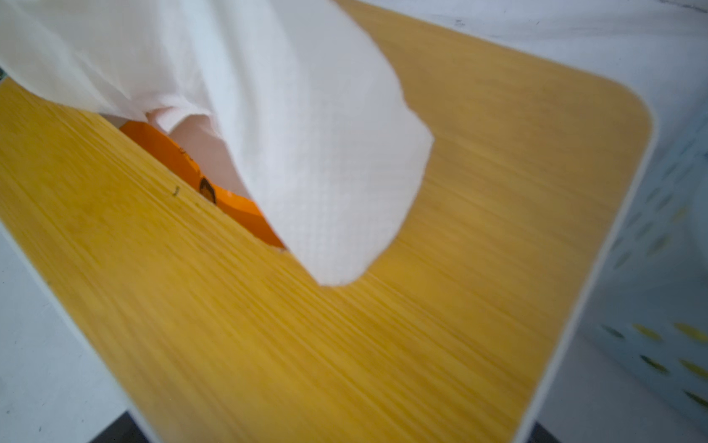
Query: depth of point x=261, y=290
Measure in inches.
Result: About 2.4 inches.
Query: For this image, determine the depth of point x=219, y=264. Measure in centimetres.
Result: About 6.6 centimetres.
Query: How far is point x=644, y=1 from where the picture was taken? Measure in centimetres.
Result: About 22.0 centimetres.
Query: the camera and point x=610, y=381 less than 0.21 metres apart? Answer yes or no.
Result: Yes.
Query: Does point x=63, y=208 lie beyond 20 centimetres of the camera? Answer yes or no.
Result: No.
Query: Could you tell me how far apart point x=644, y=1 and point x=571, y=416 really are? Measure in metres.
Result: About 0.263 metres.
